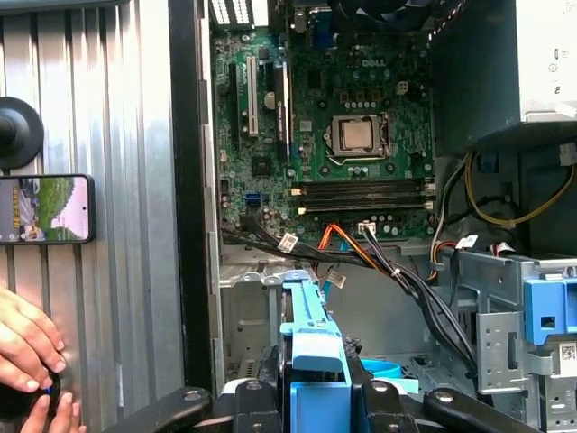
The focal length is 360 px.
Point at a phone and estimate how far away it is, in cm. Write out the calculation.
Pixel: (45, 207)
Opposite edges: (47, 174), (47, 243)
Apparent span = 243 − 174 = 69 px
True span ≈ 7.8 cm
Depth = focal length × true span ÷ apparent span = 360 × 7.8 ÷ 69 = 40.7 cm
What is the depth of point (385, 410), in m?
0.096
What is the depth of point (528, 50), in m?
0.266
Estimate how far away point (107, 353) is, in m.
0.417
